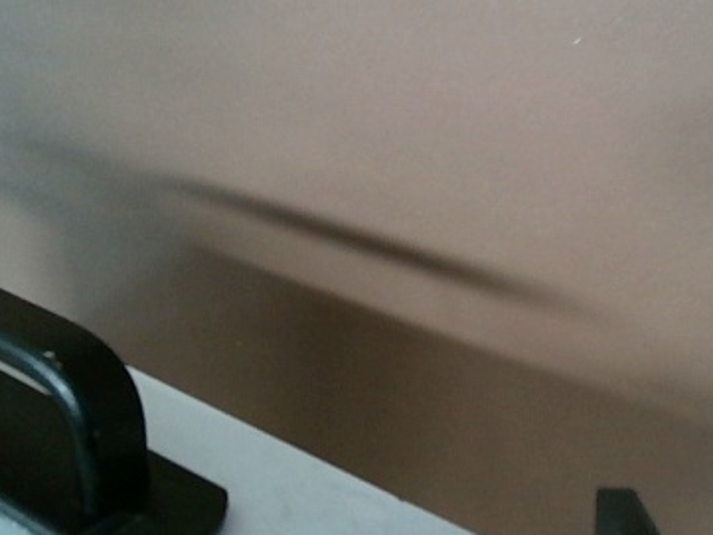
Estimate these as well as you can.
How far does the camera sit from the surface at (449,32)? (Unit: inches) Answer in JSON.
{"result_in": 10}
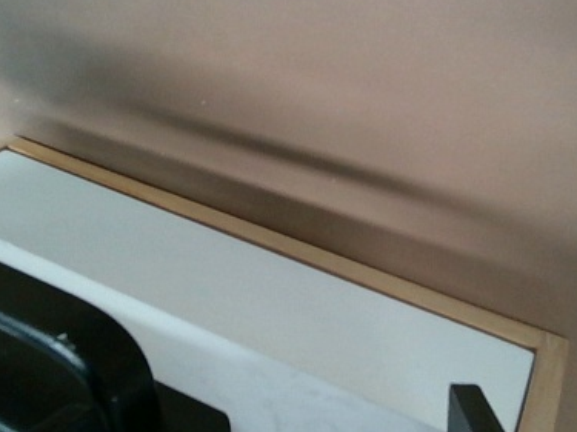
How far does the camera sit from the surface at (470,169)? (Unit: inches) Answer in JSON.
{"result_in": 9}
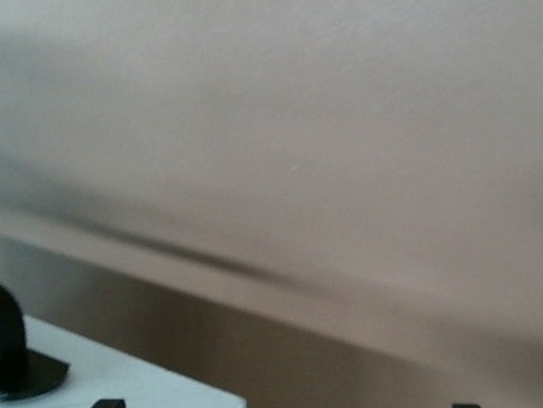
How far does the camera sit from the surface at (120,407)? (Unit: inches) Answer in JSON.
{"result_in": 6}
